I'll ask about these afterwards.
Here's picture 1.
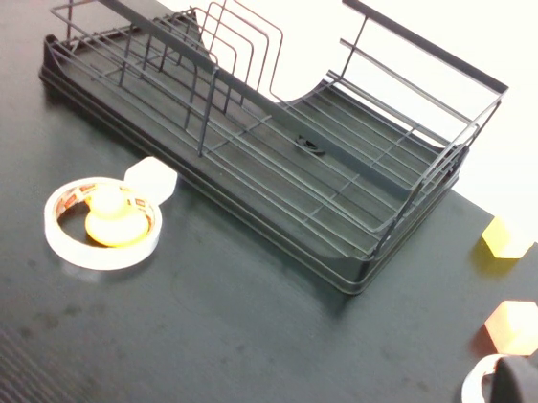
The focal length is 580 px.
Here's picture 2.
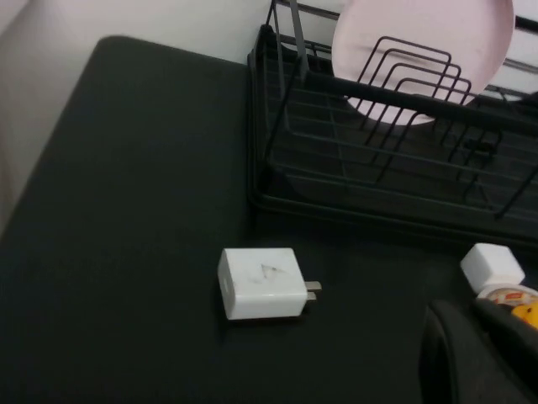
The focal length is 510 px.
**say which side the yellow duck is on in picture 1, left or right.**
left

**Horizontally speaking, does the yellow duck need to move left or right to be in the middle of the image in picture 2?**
left

